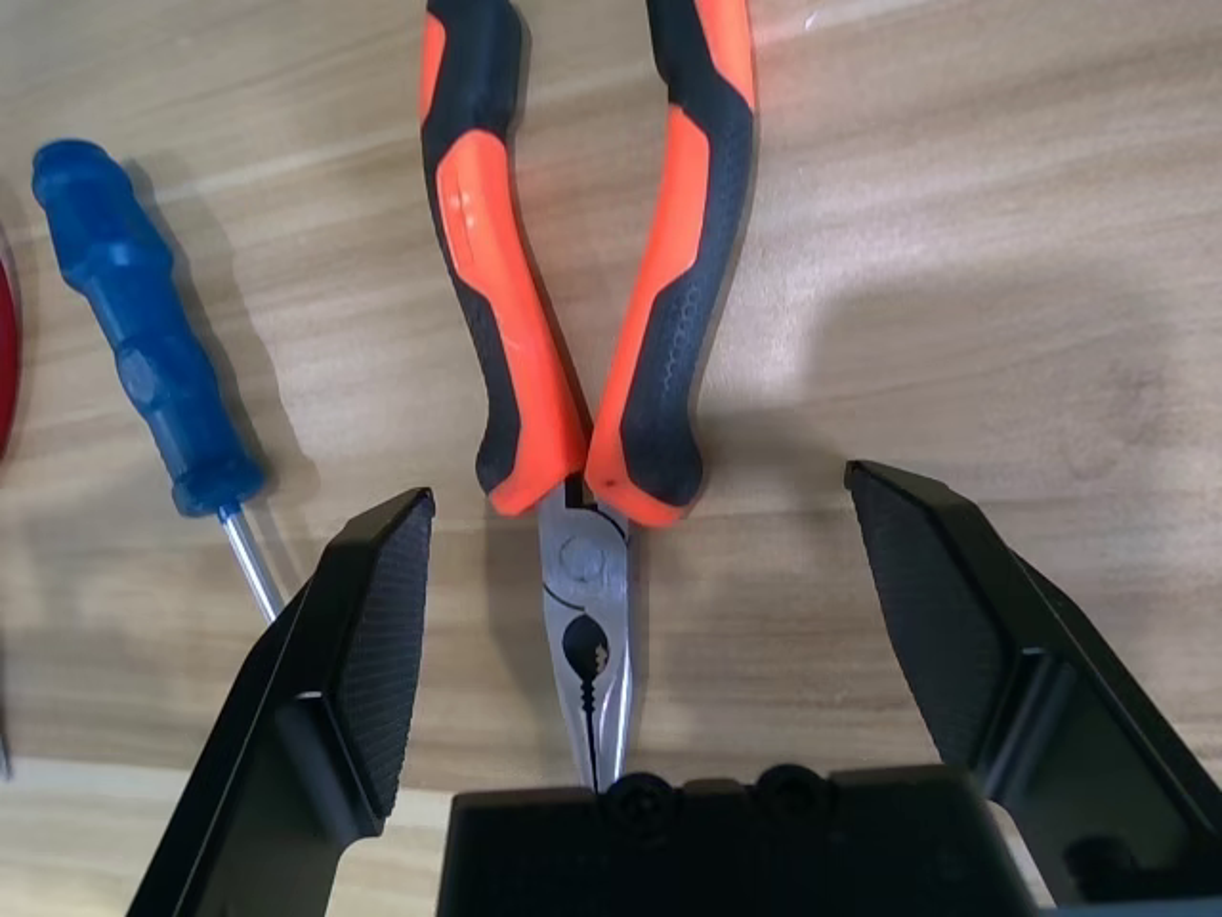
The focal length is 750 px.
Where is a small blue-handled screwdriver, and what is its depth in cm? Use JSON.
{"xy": [111, 253], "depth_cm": 15.6}
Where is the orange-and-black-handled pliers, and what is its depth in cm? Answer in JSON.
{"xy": [638, 459], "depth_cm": 12.6}
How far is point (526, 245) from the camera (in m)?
0.14
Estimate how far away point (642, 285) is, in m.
0.12
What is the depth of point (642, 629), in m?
0.15
